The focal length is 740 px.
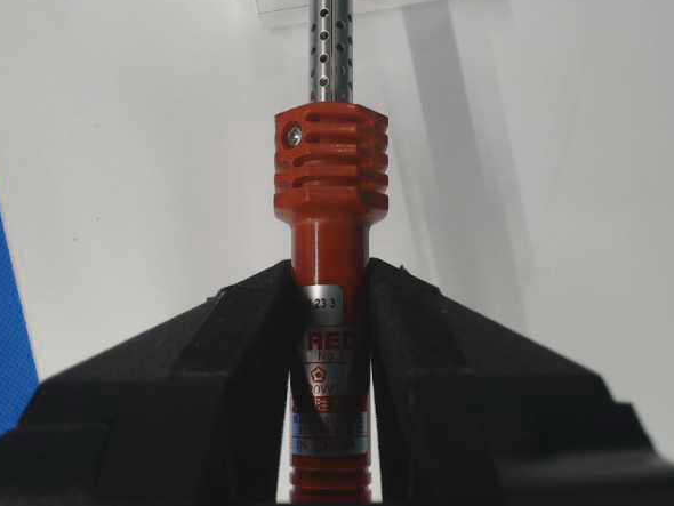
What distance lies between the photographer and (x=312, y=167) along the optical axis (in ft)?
0.488

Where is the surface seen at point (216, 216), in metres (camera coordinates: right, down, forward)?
(-0.034, -0.010, 0.211)

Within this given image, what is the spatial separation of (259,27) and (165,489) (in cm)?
16.5

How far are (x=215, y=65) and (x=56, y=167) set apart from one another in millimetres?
53

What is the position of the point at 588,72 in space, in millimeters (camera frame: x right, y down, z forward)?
(71, -51, 210)

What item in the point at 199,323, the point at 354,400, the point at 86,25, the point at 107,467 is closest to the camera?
the point at 107,467

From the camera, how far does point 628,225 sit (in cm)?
21.3

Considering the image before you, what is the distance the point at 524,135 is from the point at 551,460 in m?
0.154

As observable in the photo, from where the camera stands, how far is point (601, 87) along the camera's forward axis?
0.211 meters

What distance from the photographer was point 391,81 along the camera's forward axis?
209 mm

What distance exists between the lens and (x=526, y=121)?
0.211 m

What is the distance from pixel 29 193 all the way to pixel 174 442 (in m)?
0.159

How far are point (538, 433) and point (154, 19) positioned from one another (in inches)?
6.80

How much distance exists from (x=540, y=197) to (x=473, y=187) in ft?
0.064

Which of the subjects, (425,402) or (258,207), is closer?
(425,402)

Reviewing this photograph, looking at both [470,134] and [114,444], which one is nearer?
[114,444]

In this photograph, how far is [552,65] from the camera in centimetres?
21.0

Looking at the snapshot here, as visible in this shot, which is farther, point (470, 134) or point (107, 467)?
point (470, 134)

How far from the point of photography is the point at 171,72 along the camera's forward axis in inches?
8.19

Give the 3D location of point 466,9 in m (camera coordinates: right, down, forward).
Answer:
(0.036, -0.068, 0.209)

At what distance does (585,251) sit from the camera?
21.3 centimetres

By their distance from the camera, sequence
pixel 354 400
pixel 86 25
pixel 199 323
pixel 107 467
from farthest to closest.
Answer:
pixel 86 25
pixel 354 400
pixel 199 323
pixel 107 467

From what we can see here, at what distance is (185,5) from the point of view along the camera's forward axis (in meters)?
0.207
